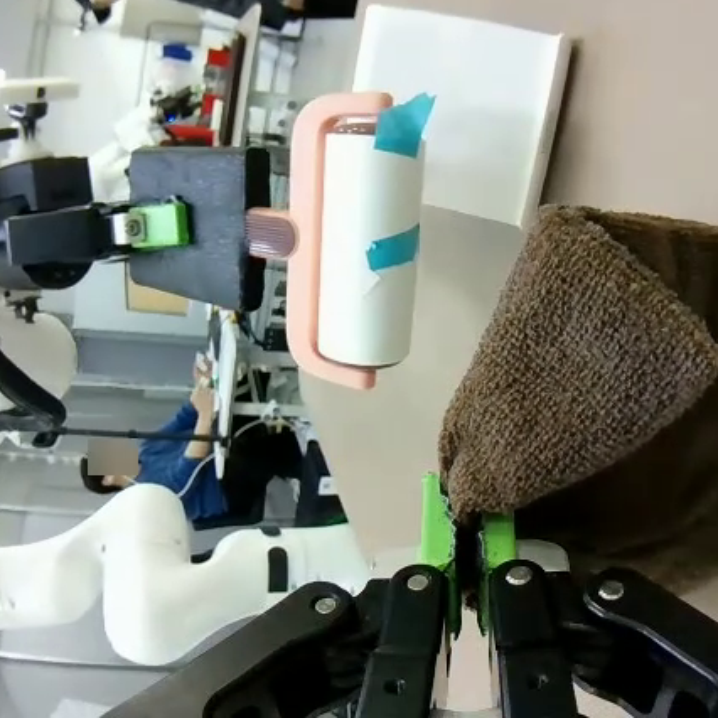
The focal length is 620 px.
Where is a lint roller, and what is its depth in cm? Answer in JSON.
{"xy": [348, 233], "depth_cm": 25.8}
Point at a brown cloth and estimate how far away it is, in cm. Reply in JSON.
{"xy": [632, 407], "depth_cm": 10.9}
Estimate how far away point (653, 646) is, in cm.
7.7
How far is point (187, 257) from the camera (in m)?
0.314
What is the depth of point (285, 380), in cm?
239.4
